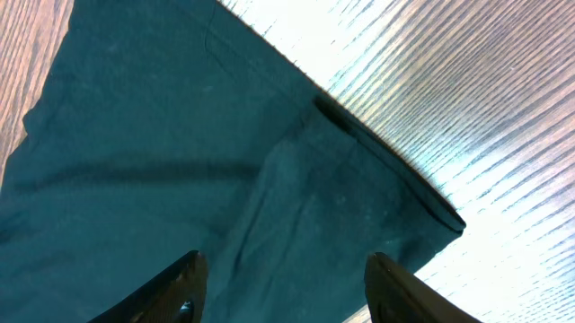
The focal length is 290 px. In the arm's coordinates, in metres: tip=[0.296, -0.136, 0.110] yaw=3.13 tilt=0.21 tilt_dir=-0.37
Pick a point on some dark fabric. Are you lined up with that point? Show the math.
Dark fabric: at (182, 156)
Where the gripper would land: (318, 152)
Offset right in the image ≈ -0.107 m
Offset up in the image ≈ -0.012 m
Image right, in the arm's axes = (cos(yaw), sin(yaw)) = (cos(3.13), sin(3.13)) = (-1.000, 0.012)
Image up, in the arm's axes = (-sin(yaw), cos(yaw)) = (-0.012, -1.000)
Move = offset right × image right + offset up × image up = -0.107 × (-1.000, 0.012) + (-0.012) × (-0.012, -1.000) = (0.107, 0.011) m
Target = tip + move = (0.296, -0.136) + (0.107, 0.011) = (0.403, -0.125) m
Distance to move = √(0.107² + 0.011²) = 0.108 m
Lined up (within 0.02 m)? 0.108 ≥ 0.02, so no
